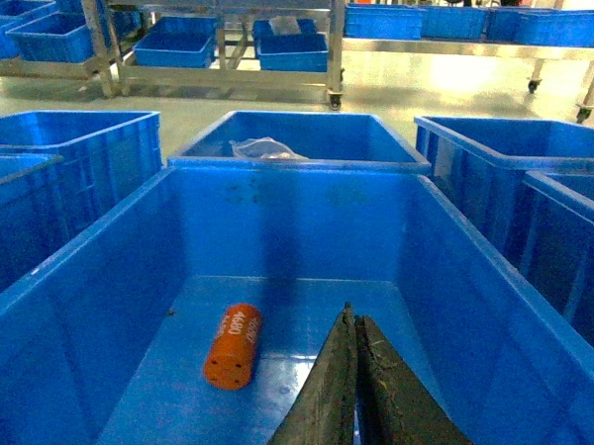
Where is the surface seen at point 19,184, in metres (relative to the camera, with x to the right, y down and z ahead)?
(-0.320, -0.044, 0.463)

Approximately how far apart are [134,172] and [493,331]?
744mm

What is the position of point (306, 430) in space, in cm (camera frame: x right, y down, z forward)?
(0.1, 3.3, 6.2)

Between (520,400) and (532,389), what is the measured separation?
0.053 ft

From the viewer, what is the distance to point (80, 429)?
289 mm

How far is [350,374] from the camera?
74 mm

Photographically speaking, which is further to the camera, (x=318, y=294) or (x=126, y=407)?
(x=318, y=294)

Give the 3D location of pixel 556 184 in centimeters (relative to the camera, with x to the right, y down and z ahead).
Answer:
(29.8, -4.4, 45.2)

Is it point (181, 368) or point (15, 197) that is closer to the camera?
point (181, 368)

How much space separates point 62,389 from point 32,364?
0.041 metres

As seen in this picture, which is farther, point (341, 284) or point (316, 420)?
point (341, 284)

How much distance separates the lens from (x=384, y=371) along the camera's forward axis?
75 millimetres

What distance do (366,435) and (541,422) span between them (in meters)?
0.190

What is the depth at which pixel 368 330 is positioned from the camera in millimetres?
90

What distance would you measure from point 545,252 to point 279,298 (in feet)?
1.057

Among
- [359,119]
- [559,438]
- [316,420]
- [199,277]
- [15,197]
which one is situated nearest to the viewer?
[316,420]

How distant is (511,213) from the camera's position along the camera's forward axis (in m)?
0.520

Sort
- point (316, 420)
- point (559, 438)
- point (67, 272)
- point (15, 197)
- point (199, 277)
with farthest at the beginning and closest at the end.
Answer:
point (199, 277) > point (15, 197) > point (67, 272) > point (559, 438) > point (316, 420)

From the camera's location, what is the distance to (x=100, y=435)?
1.049ft

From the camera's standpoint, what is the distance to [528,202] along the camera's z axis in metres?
0.502

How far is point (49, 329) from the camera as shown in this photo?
25.5cm

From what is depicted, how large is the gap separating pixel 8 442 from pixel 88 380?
81 millimetres

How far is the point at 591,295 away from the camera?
38.1cm
